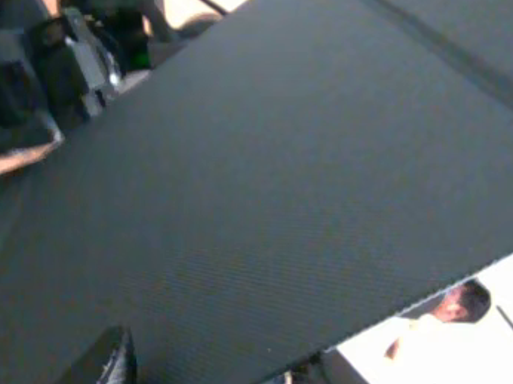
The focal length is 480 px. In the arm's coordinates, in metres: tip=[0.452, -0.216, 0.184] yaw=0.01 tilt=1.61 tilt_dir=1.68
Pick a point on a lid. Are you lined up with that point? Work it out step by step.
Lid: pixel (334, 183)
Where the gripper would land if lowered straight down: (211, 353)
Error right in the picture ≈ -0.018 m, ignoring height (the point only appears right of the landing spot because of the viewpoint)
Error up in the picture ≈ 0.021 m
Picture right, in the arm's axes = (cos(yaw), sin(yaw)) = (cos(0.01), sin(0.01)) = (1.000, 0.010)
Picture up, in the arm's axes = (-sin(yaw), cos(yaw)) = (-0.010, 1.000)
Move = error right × picture right + error up × picture up = -0.018 × (1.000, 0.010) + 0.021 × (-0.010, 1.000) = (-0.018, 0.021) m
Goal = tip + move = (0.452, -0.216) + (-0.018, 0.021) = (0.434, -0.195) m
Length of the move = √((-0.018)² + 0.021²) = 0.028 m
Lined up (within 0.02 m)? 0.028 ≥ 0.02, so no
